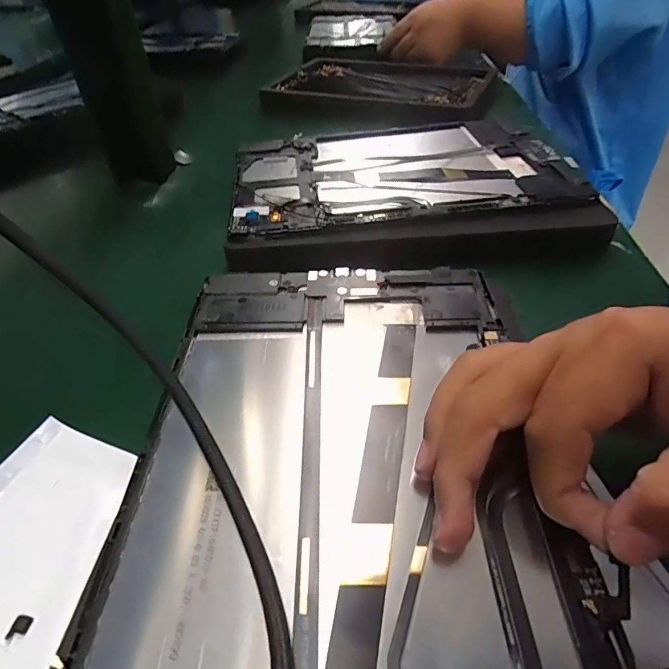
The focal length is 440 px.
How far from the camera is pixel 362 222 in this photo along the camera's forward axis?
0.275 m

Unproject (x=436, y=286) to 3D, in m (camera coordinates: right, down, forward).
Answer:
(0.052, -0.024, 0.224)

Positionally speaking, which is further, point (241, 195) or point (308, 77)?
point (308, 77)

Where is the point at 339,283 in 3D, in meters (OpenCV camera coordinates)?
(0.003, -0.026, 0.226)

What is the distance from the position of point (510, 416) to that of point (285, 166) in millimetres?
281

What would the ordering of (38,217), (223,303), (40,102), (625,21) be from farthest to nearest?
(625,21) > (40,102) > (38,217) > (223,303)

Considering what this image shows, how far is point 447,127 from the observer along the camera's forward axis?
385mm

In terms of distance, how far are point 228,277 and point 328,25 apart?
71.6cm

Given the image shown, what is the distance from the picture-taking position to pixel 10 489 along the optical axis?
17.4 centimetres

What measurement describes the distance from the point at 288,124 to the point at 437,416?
0.484 metres

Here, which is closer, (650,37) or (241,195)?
(241,195)

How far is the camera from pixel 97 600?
128 mm

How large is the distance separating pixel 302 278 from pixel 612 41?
582 mm

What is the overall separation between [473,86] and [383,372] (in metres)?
0.453

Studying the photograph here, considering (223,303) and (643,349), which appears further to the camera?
(223,303)

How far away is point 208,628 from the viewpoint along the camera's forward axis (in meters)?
0.124

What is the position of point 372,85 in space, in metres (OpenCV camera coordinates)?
(0.045, -0.293, 0.515)

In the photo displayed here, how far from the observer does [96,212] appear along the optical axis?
35.9 cm

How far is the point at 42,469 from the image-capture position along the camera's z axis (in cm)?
18.1

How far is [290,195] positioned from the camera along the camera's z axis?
30.4 cm

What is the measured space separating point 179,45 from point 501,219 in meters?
0.655

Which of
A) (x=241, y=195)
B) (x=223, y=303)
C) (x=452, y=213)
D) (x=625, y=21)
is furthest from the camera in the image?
(x=625, y=21)

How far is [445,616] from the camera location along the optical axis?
0.124 m
